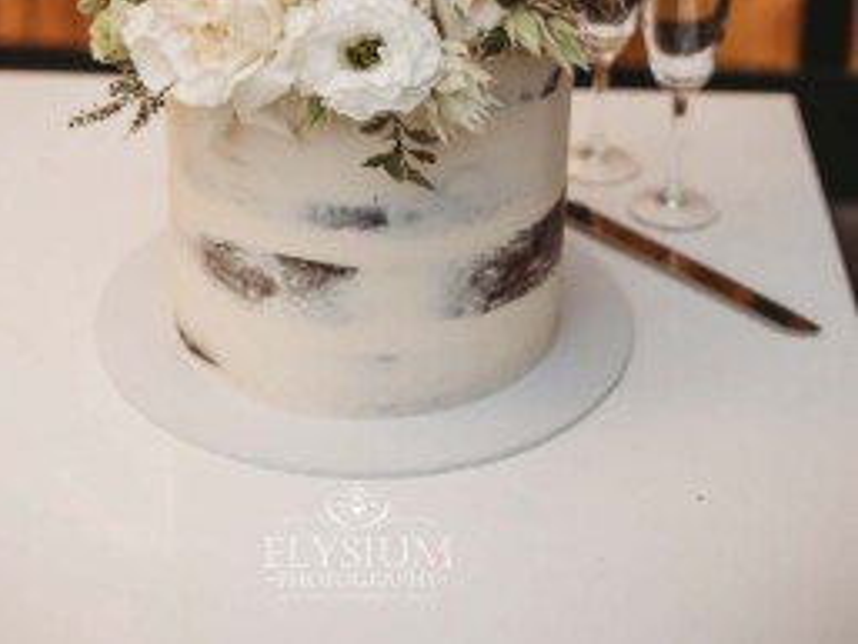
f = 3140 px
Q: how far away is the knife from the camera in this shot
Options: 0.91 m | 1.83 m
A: 1.83 m
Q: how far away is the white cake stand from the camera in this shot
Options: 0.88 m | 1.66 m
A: 1.66 m
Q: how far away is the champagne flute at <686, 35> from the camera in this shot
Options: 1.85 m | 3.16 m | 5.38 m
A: 1.85 m
